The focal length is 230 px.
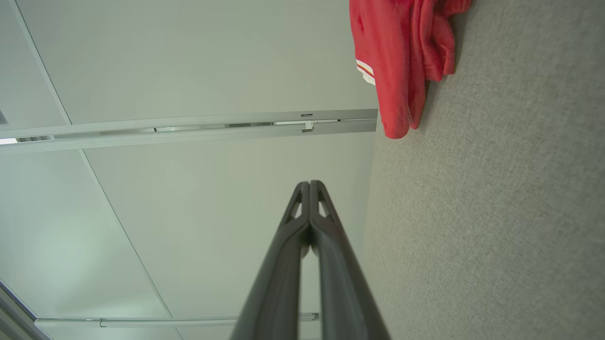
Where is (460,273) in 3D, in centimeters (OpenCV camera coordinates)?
(12.5, 8.3, 17.9)

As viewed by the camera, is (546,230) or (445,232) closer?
(546,230)

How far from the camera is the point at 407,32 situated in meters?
0.175

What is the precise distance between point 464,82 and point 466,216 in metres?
0.098

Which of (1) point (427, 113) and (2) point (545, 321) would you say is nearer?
(2) point (545, 321)

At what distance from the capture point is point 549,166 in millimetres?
112

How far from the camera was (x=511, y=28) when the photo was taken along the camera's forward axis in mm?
125

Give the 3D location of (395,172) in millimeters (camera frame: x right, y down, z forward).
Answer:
(112, 6, 280)

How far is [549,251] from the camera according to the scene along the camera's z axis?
0.115m

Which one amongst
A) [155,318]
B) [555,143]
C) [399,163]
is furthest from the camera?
[155,318]

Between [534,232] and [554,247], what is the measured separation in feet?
0.037

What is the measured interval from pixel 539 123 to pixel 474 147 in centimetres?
4.4

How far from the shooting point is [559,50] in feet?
0.337

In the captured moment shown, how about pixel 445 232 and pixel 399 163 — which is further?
pixel 399 163

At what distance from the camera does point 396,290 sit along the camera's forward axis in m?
0.301

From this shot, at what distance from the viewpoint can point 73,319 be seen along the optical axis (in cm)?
103.9

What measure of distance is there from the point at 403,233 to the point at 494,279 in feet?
0.405

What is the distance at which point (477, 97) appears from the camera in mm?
153

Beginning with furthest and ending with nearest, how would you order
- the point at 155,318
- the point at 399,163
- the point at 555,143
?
the point at 155,318 → the point at 399,163 → the point at 555,143

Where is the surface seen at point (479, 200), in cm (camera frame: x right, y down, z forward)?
(12.2, 2.2, 15.7)

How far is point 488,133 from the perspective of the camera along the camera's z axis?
5.78 inches

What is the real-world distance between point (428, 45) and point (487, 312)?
19.6 centimetres

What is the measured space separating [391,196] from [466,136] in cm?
14.5
